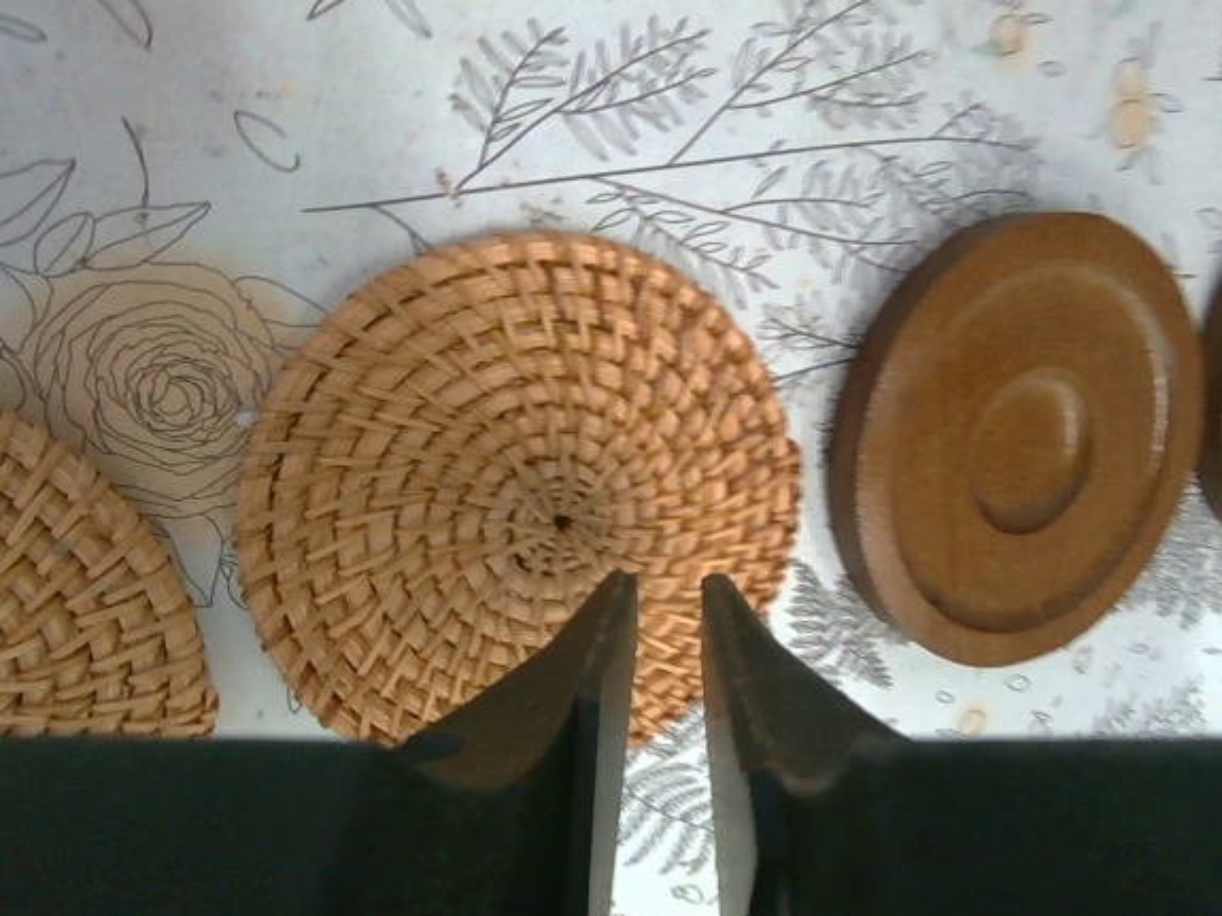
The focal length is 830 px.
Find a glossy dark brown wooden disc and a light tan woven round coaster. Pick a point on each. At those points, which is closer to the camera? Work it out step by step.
Glossy dark brown wooden disc: at (1016, 438), depth ≈ 19.8 cm
Light tan woven round coaster: at (100, 642), depth ≈ 12.8 cm
Compare the depths: 12.8 < 19.8
Closer: light tan woven round coaster
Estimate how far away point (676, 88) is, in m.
0.151
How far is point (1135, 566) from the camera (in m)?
0.218
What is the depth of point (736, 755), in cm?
7.4
